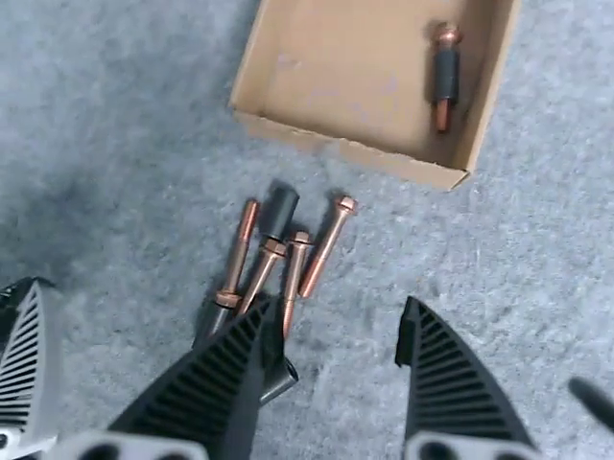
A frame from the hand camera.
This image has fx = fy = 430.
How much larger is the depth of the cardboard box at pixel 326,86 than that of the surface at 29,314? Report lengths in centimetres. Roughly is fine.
13
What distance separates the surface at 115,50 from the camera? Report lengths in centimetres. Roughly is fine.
33
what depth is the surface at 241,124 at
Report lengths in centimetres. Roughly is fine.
32
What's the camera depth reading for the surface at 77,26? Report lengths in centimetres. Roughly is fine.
34
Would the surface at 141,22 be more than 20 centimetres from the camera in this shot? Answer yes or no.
yes
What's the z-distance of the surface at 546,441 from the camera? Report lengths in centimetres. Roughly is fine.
28
